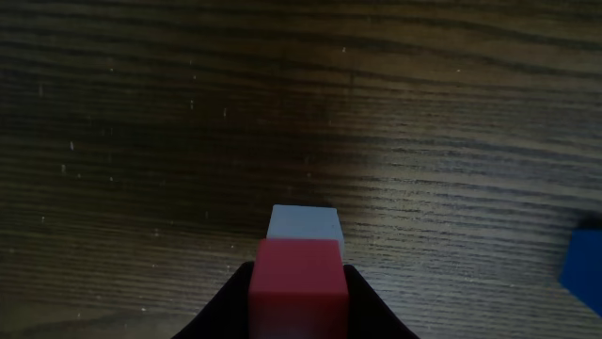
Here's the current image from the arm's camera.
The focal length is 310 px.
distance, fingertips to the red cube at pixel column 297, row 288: 2.1 cm
